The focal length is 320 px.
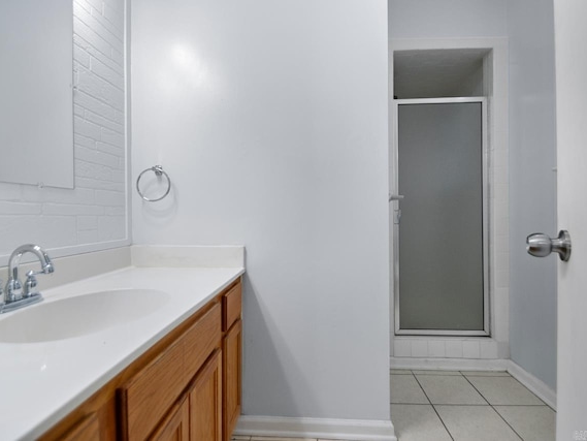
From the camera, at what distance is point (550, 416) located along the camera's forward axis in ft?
5.44

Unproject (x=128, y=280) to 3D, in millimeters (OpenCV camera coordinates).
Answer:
(-643, 233, 1241)

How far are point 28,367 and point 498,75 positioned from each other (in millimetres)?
2764

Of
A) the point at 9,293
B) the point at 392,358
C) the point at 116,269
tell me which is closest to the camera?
the point at 9,293

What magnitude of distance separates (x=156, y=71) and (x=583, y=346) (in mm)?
1812

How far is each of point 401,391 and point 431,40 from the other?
2.33 m

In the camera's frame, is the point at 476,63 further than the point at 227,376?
Yes

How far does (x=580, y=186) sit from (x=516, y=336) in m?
2.01

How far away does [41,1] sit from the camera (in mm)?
1089

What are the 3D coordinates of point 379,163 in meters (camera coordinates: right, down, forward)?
(0.40, -0.27, 1.50)

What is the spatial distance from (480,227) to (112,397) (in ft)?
7.96

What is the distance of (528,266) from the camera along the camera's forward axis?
6.43 ft

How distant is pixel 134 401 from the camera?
0.62 meters

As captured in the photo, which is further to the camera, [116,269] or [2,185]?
[116,269]

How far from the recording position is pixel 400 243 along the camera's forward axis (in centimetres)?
238

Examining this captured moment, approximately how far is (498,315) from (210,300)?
2057 mm

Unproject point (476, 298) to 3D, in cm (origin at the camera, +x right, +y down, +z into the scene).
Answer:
(133, 57, 231)

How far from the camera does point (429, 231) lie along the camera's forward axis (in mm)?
2374

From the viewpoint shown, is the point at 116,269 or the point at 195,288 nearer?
the point at 195,288

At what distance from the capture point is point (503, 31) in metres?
2.19

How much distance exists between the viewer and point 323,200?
4.97 ft

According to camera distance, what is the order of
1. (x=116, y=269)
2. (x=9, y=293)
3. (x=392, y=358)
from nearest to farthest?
(x=9, y=293)
(x=116, y=269)
(x=392, y=358)

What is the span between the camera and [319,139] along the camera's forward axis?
152 cm
